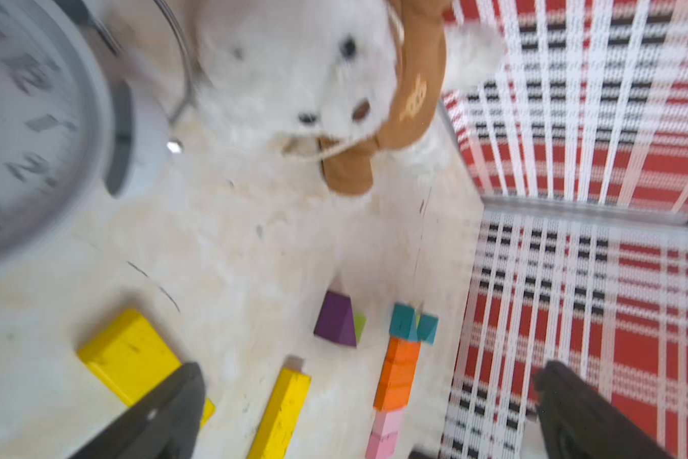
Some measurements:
What translation, sideways and vertical only, points the jaws at the pink block seen at x=379, y=446? I need it in mm. No need to be exact. Reply in plain English.
The end effector points straight at the pink block seen at x=379, y=446 after shifting 14 mm to the right and 396 mm down.
What's the horizontal offset of the purple triangle block seen at x=335, y=323 from the tool tip in this view? I need it in mm. No need to be exact. Reply in plain English.
The sideways correction needed to align the end effector with the purple triangle block seen at x=335, y=323 is 32 mm to the left.
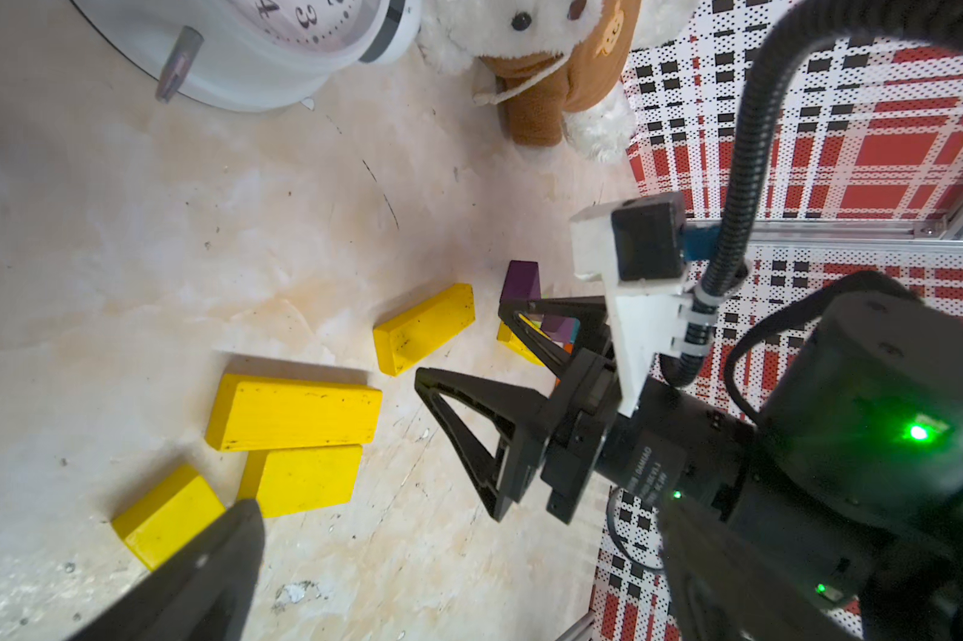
What translation, sideways and vertical only, points the jaws at the alarm clock? I need it in mm. No need to be exact. Reply in plain English.
The end effector points straight at the alarm clock after shifting 70 mm to the left and 103 mm up.
What's the horizontal offset of the yellow block seen at x=424, y=328 from the tool tip in this view? I need it in mm. No need to be exact. Reply in plain English.
The sideways correction needed to align the end effector with the yellow block seen at x=424, y=328 is 24 mm to the left.
